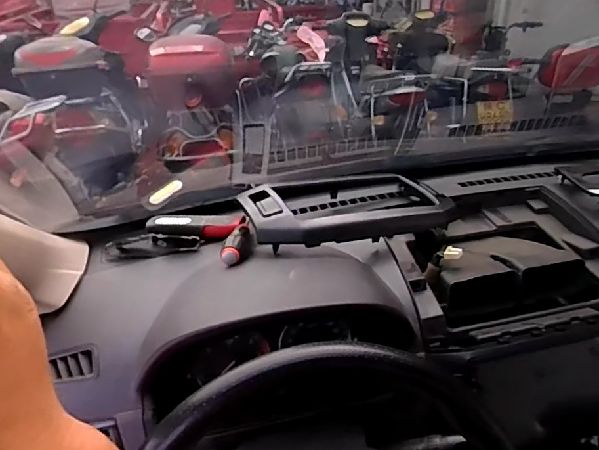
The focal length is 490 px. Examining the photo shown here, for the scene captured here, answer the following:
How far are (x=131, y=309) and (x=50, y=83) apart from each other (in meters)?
2.075

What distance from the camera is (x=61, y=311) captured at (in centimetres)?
66.1

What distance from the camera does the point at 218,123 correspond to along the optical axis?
2.619 metres

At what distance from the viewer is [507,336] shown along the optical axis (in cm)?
62.9

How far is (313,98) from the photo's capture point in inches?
112.28

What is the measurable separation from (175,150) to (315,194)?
202.2cm

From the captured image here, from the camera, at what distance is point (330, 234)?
657 millimetres

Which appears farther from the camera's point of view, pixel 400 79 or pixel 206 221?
pixel 400 79

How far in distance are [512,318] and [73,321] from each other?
0.588 m

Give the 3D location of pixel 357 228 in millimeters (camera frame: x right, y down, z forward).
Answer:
(82, 5, 673)

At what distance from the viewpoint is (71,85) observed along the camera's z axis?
247.1cm

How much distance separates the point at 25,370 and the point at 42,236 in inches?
20.88

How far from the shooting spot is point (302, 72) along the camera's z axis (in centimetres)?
264.6

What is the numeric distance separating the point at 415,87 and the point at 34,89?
1.897 m

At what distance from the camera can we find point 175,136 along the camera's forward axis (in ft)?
9.030

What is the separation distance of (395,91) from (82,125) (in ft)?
5.641

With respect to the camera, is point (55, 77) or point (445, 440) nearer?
point (445, 440)

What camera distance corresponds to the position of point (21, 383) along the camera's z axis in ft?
0.628

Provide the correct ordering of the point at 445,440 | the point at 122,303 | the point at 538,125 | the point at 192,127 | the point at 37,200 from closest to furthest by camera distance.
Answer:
the point at 445,440, the point at 122,303, the point at 538,125, the point at 37,200, the point at 192,127

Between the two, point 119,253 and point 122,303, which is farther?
point 119,253

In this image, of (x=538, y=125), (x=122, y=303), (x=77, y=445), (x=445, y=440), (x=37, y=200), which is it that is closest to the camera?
(x=77, y=445)

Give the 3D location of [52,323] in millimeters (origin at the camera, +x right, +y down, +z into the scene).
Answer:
(-309, 124, 639)

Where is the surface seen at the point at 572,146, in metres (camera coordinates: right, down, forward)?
(0.573, -0.164, 0.982)
